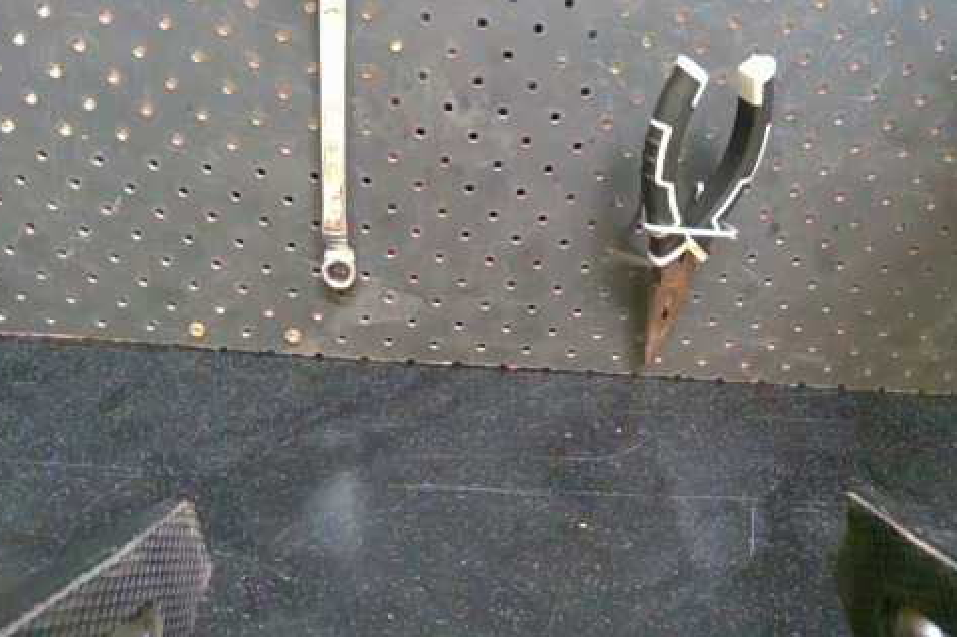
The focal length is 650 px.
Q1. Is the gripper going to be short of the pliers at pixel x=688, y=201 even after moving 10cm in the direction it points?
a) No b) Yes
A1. b

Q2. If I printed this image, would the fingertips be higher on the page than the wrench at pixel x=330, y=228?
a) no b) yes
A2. a

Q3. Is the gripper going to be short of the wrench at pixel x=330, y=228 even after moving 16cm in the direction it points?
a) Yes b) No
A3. a

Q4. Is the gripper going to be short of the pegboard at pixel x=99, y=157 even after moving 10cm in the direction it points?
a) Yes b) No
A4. a

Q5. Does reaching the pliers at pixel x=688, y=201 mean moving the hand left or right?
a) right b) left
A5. a

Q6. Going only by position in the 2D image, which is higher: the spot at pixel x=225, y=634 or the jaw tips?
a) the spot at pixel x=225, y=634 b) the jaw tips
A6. b

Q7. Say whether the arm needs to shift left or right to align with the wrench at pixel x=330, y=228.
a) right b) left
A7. b

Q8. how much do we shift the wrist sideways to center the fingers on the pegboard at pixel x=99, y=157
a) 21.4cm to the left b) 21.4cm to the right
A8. a

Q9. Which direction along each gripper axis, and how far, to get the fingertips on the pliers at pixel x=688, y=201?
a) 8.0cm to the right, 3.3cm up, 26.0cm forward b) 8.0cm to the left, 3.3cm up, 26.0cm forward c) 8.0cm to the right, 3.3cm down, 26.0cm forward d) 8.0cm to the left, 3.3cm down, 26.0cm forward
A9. c

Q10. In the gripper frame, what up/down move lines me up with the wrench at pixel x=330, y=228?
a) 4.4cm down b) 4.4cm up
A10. a

